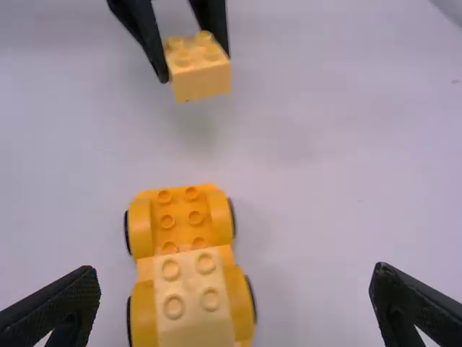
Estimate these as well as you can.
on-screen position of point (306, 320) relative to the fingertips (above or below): Below.
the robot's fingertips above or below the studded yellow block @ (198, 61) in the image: Below.
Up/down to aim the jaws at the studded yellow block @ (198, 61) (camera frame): Up.
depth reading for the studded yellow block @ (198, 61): 14.5 cm.
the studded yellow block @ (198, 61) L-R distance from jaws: 1.8 cm left.
